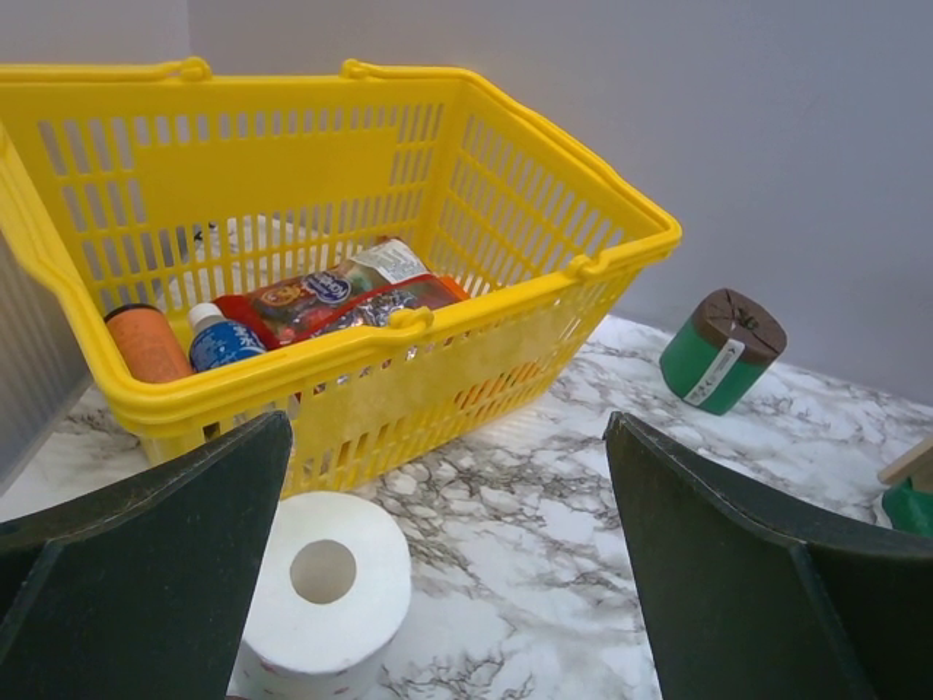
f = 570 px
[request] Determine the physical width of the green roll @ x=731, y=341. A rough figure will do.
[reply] 10cm
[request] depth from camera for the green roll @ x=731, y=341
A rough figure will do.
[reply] 64cm
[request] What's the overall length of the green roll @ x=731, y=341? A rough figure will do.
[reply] 15cm
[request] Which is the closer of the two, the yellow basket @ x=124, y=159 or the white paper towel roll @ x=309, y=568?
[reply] the white paper towel roll
